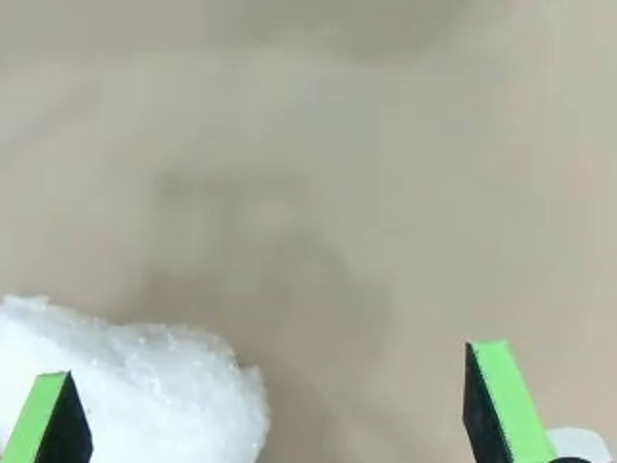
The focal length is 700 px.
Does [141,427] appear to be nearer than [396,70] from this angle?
Yes

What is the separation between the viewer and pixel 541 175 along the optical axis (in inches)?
15.62

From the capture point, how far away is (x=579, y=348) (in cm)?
39.3

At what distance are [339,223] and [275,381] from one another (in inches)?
3.74

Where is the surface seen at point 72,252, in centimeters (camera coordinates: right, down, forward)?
(-13.5, 1.3, 38.4)

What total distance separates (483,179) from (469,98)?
1.89 inches

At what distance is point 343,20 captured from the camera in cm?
39.7

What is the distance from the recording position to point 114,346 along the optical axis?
325 mm

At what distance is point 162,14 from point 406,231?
0.191 m

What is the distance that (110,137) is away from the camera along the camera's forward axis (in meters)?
0.388

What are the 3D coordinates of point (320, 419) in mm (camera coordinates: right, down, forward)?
(7, 106, 385)

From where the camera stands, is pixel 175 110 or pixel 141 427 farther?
pixel 175 110

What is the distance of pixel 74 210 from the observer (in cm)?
38.5

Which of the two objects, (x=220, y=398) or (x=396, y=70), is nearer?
(x=220, y=398)

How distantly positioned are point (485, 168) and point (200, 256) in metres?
0.170

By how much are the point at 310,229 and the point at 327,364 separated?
0.249 feet

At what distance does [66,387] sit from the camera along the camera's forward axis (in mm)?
132

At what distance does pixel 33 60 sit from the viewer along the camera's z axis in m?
0.388

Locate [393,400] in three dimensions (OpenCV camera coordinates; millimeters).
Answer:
(48, 96, 387)

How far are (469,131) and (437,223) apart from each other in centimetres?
5.7

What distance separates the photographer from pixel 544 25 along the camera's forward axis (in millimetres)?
402
